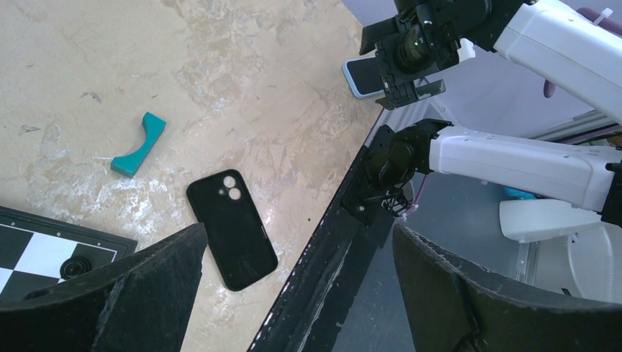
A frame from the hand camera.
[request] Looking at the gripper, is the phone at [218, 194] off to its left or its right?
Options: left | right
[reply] left
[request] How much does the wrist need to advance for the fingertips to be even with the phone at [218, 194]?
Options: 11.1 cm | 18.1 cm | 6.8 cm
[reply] 18.1 cm
